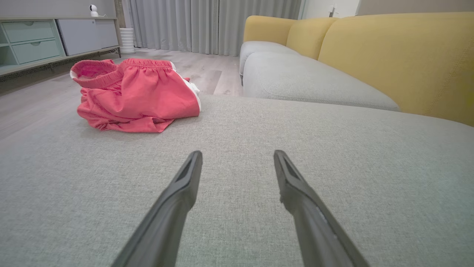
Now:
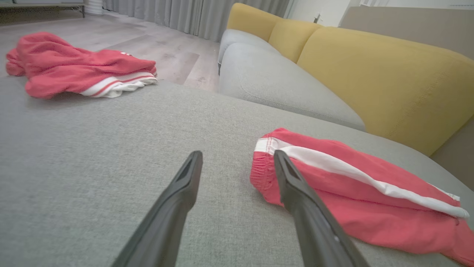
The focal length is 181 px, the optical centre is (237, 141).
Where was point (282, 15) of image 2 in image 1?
[296, 17]
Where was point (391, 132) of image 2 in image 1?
[430, 108]
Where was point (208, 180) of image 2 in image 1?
[245, 157]
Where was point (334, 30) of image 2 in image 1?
[351, 20]
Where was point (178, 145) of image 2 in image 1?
[218, 135]
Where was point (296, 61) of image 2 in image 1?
[317, 58]
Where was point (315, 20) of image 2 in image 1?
[331, 14]
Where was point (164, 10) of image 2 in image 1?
[185, 38]
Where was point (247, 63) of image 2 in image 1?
[267, 68]
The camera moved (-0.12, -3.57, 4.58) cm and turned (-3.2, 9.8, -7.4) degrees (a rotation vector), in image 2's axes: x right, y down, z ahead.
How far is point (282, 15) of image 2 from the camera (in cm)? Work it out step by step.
Same point in image 1: (296, 17)
Lens distortion: small
Corrected for the turn = (296, 17) rotated by (3.2, -9.8, 7.4) degrees = (281, 15)
Parallax in x = 281 − 282 = -1 px, too small to triangulate
Depth by eye ≈ 317.0 cm
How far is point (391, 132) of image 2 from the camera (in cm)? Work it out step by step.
Same point in image 1: (430, 108)
Lens distortion: too large to triangulate
Depth by eye ≈ 68.5 cm
